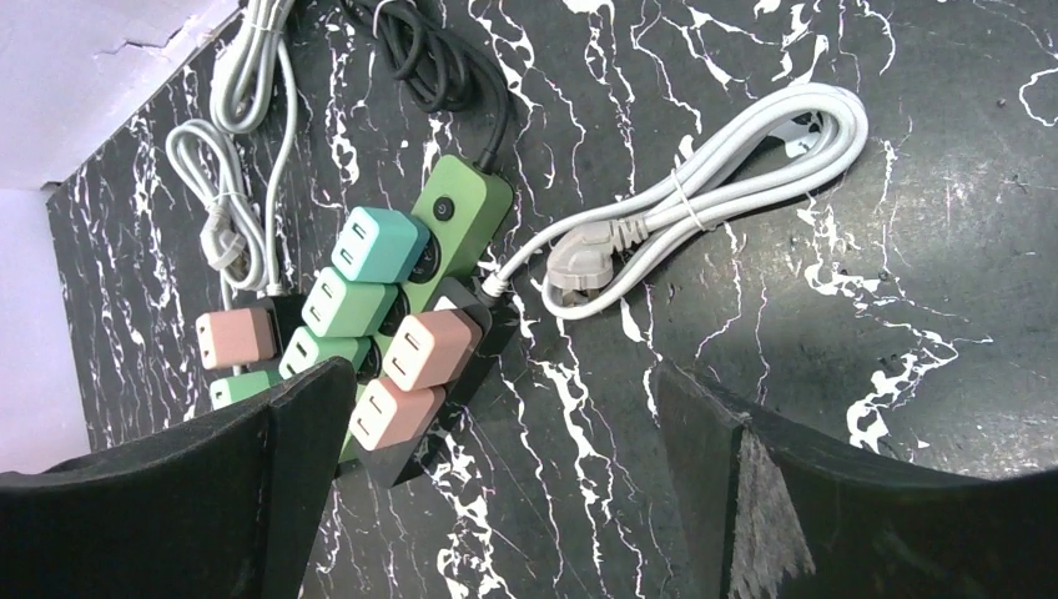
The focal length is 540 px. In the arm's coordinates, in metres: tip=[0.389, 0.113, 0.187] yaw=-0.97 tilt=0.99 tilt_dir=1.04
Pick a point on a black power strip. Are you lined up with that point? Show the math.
Black power strip: pixel (479, 328)
Spot straight below the gripper: (682, 331)
Error right in the image ≈ -0.110 m
Error up in the image ≈ 0.001 m
Image right, in the arm's axes = (cos(yaw), sin(yaw)) = (cos(-0.97), sin(-0.97)) = (0.565, -0.825)
Image up, in the arm's axes = (-sin(yaw), cos(yaw)) = (0.825, 0.565)
Move = error right × image right + error up × image up = -0.110 × (0.565, -0.825) + 0.001 × (0.825, 0.565) = (-0.061, 0.091) m
New position = tip + move = (0.389, 0.113) + (-0.061, 0.091) = (0.328, 0.204) m
Length of the move = √((-0.061)² + 0.091²) = 0.110 m
Lined up (within 0.02 m)? 0.110 ≥ 0.02, so no
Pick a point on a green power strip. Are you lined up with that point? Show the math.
Green power strip: pixel (463, 206)
Spot straight below the gripper: (682, 331)
Error right in the image ≈ -0.124 m
Error up in the image ≈ 0.075 m
Image right, in the arm's axes = (cos(yaw), sin(yaw)) = (cos(-0.97), sin(-0.97)) = (0.565, -0.825)
Image up, in the arm's axes = (-sin(yaw), cos(yaw)) = (0.825, 0.565)
Move = error right × image right + error up × image up = -0.124 × (0.565, -0.825) + 0.075 × (0.825, 0.565) = (-0.008, 0.145) m
New position = tip + move = (0.389, 0.113) + (-0.008, 0.145) = (0.381, 0.258) m
Length of the move = √((-0.008)² + 0.145²) = 0.145 m
Lined up (within 0.02 m)? 0.145 ≥ 0.02, so no
